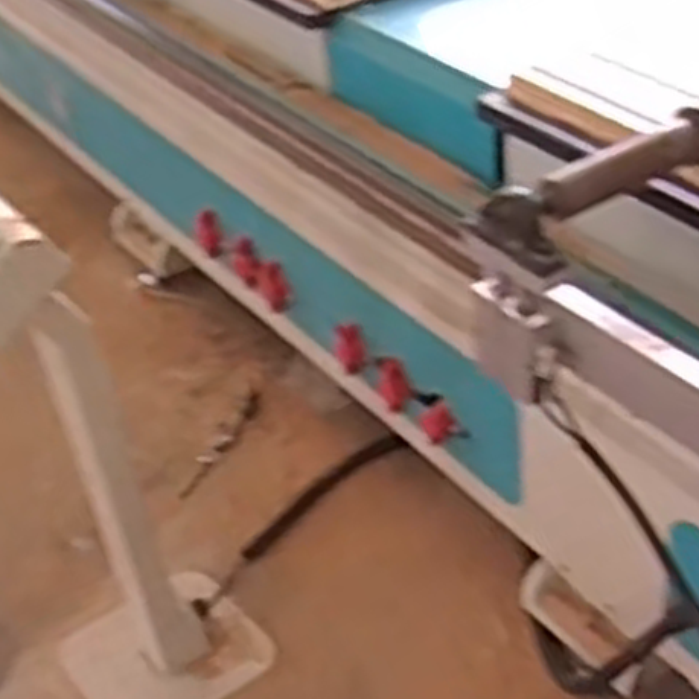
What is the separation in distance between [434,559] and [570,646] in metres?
0.316

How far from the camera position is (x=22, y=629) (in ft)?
6.648

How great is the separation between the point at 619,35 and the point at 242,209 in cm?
92.6

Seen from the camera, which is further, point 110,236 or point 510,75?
point 110,236

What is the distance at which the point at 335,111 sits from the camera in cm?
187.3

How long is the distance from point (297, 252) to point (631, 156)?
1.063 meters

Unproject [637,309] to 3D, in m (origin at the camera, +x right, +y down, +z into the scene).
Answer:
(0.345, -0.047, 1.425)

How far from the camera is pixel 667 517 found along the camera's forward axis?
1.495 m

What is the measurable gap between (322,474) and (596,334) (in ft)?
3.686

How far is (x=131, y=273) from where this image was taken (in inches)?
109.78

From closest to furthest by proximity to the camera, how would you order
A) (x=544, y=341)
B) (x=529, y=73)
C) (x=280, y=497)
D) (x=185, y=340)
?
(x=544, y=341) < (x=529, y=73) < (x=280, y=497) < (x=185, y=340)

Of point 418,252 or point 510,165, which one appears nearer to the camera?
point 510,165

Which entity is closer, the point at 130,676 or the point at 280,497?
the point at 130,676

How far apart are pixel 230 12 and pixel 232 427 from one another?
2.591 ft

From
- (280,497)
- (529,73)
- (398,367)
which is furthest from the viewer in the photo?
(280,497)

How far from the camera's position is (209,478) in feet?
7.395

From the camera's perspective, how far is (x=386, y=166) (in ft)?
5.682

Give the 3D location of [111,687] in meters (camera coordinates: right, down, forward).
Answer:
(-0.373, 0.531, 1.858)

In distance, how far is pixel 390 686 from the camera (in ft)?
6.147

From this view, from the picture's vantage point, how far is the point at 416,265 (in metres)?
1.789

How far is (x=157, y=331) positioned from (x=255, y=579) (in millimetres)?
653

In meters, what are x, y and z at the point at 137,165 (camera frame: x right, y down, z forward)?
(-0.455, -0.395, 2.653)

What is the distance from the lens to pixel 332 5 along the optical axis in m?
1.871
